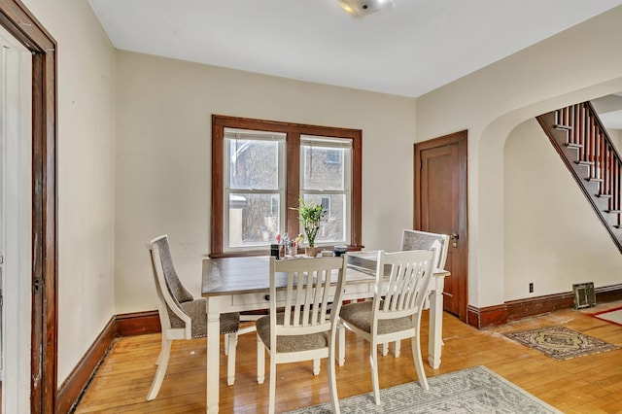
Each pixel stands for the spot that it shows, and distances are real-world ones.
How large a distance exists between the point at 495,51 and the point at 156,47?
310 centimetres

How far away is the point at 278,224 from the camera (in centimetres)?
354

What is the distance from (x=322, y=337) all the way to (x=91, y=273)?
1785 mm

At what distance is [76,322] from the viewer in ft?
6.72

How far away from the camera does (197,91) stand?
10.4 ft

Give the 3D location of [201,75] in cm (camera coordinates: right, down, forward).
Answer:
(-112, -134, 319)

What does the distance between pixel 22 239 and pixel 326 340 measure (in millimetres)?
1716

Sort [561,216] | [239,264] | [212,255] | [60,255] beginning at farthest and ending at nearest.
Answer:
[561,216] → [212,255] → [239,264] → [60,255]

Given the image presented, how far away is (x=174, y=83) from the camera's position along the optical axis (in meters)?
3.09

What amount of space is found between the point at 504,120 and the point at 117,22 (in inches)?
141

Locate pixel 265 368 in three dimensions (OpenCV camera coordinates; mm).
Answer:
(-356, 1274, 2459)

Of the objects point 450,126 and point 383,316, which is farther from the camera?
point 450,126

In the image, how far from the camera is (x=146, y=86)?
3.00 m

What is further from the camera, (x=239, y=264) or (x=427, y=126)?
(x=427, y=126)

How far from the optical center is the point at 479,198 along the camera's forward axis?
3.26 metres

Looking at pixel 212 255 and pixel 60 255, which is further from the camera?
pixel 212 255

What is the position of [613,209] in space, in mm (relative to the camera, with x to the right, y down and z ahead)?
(3938, 32, 4062)

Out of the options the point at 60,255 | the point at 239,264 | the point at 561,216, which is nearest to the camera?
the point at 60,255

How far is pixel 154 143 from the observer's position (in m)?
3.04

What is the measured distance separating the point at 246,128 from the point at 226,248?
1.30 meters

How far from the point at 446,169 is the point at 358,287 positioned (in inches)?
86.3

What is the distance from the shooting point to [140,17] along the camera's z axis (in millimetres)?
2393

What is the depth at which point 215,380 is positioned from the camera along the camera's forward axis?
1859mm
